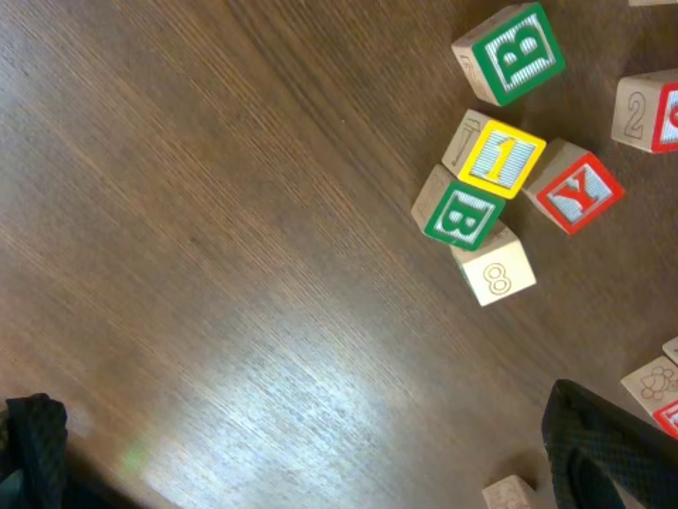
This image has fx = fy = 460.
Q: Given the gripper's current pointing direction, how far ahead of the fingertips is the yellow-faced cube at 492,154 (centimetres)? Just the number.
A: 13.7
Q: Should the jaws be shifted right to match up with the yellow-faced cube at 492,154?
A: Yes.
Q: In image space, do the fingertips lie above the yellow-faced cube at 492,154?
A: No.
